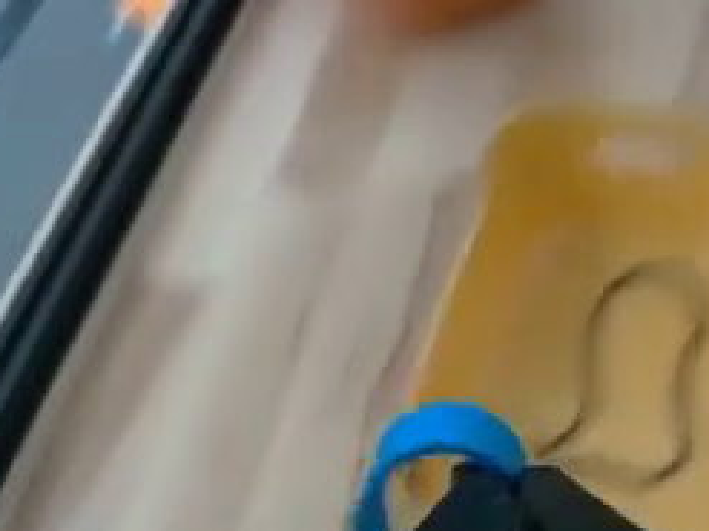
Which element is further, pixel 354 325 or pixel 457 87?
pixel 457 87

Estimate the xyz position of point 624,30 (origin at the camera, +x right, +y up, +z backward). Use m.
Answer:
(0.119, 0.103, -0.410)

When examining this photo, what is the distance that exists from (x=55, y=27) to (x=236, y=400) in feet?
5.643

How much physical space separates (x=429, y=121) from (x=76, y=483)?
203 millimetres

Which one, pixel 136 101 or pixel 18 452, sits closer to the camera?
pixel 18 452

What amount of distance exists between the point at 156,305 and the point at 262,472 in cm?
8.9

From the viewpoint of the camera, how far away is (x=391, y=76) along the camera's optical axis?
42.3 centimetres

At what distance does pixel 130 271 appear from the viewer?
391 millimetres

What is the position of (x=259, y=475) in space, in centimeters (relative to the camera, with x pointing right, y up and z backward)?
(-3.3, -7.4, -32.8)

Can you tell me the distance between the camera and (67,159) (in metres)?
1.694

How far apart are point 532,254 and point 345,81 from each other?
5.16 inches

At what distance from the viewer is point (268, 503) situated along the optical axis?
0.321 metres

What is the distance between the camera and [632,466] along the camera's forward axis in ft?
0.971

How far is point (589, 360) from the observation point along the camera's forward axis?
0.321 metres

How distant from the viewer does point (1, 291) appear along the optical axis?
1560 mm

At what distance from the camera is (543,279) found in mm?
341

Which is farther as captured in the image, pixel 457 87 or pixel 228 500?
pixel 457 87

